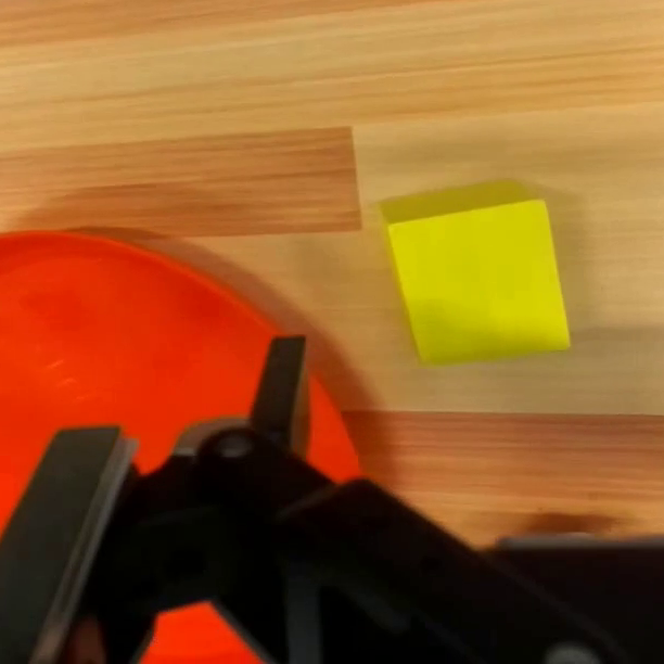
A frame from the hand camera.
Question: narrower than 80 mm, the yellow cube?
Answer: Yes.

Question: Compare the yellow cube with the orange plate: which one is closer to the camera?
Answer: The yellow cube.

